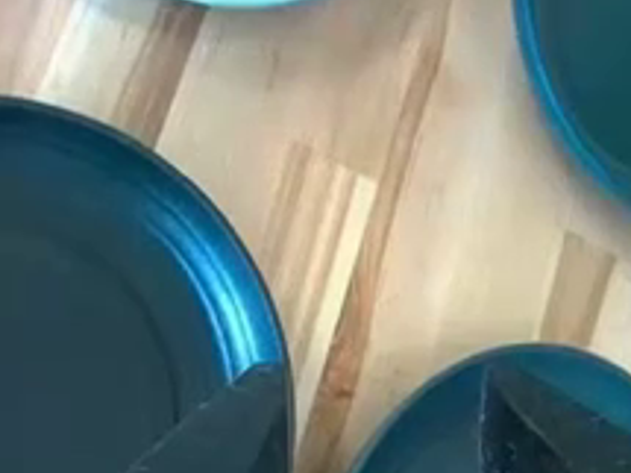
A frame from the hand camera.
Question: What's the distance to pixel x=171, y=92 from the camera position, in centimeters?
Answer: 34.1 centimeters from the camera.

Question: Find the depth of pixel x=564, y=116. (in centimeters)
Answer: It's roughly 39.0 centimeters from the lens.

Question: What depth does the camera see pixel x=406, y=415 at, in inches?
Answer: 13.6 inches from the camera.

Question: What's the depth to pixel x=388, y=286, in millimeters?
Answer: Roughly 373 millimeters.

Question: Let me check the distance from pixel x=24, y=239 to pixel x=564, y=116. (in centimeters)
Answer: The distance is about 21.8 centimeters.

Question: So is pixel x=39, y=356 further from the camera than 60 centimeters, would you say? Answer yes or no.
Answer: no

